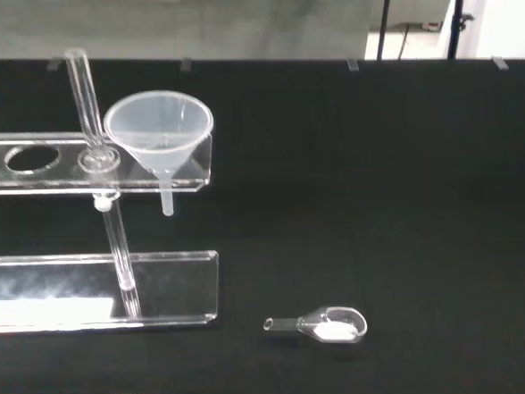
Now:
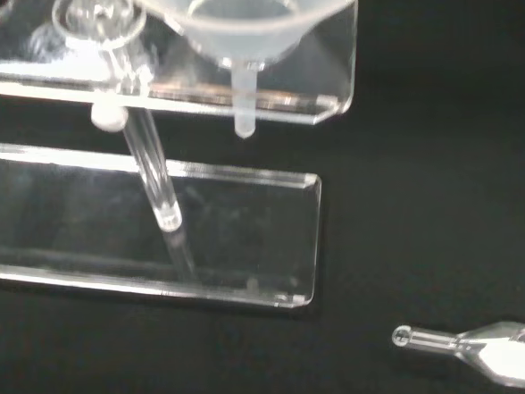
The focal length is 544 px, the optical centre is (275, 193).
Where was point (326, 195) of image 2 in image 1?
[222, 262]
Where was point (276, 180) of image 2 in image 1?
[191, 257]
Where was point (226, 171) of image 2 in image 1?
[161, 255]
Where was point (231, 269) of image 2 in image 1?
[167, 307]
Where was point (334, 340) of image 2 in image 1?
[231, 335]
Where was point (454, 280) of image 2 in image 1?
[299, 296]
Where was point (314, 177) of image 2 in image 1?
[214, 252]
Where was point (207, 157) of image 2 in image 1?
[150, 249]
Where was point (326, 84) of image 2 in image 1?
[198, 175]
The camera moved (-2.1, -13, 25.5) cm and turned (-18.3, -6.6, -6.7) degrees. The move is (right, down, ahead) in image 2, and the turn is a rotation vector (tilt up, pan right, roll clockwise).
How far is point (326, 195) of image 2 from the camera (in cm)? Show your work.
Same point in image 1: (222, 262)
Lens distortion: small
Without the rotation = (222, 262) rotated by (18.3, 6.6, 6.7) degrees = (288, 84)
Parallax in y = 84 - 195 = -111 px
Pixels from centre = 84 - 193 = -109 px
Depth = (focal length × move down - pixels from centre × move ahead) / parallax = (544 × (-13) - (-109) × 25.5) / (-111) = (-7072 - (-2779.5)) / (-111) = -4292.5 / (-111) = 38.7 cm
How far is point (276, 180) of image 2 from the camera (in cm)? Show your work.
Same point in image 1: (191, 257)
Lens distortion: small
Without the rotation = (191, 257) rotated by (18.3, 6.6, 6.7) degrees = (257, 75)
Parallax in y = 75 - 180 = -105 px
Pixels from centre = 75 - 193 = -118 px
Depth = (focal length × move down - pixels from centre × move ahead) / parallax = (544 × (-13) - (-118) × 25.5) / (-105) = (-7072 - (-3009)) / (-105) = -4063 / (-105) = 38.7 cm
